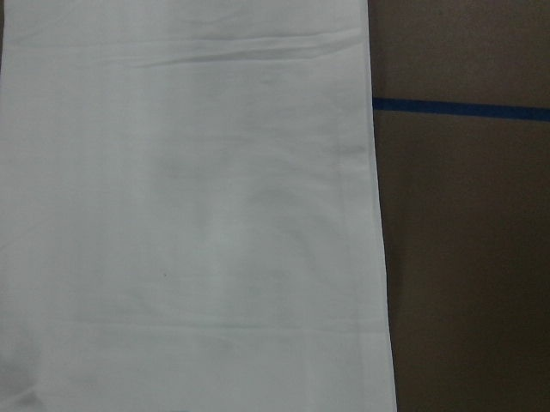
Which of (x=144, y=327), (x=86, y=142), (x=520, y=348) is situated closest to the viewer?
(x=520, y=348)

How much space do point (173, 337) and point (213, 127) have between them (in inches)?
7.15

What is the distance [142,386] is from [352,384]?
0.572 ft

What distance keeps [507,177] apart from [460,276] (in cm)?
8.4

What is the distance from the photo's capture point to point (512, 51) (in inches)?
12.20

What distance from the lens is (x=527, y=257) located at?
29.7 centimetres

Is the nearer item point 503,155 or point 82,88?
point 503,155

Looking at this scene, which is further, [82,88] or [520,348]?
[82,88]

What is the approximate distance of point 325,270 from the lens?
1.032 ft

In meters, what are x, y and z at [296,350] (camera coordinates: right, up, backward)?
(0.016, -0.116, -0.316)

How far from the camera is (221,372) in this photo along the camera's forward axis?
324 millimetres

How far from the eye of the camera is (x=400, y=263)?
31.2 centimetres

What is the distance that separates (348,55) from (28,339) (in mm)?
376

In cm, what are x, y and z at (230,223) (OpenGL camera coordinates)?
(-3.8, -1.6, -33.1)

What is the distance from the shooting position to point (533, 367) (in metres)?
0.291

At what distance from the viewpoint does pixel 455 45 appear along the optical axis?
318 mm

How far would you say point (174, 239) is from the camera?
33.9cm

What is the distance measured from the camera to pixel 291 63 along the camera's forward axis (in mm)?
336

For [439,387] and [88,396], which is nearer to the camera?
[439,387]

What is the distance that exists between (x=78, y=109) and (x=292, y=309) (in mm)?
266

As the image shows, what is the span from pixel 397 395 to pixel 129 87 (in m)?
0.344

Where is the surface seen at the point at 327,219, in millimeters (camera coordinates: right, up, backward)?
(42, -12, -319)

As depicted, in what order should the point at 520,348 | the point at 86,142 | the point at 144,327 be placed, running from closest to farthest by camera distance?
the point at 520,348 < the point at 144,327 < the point at 86,142
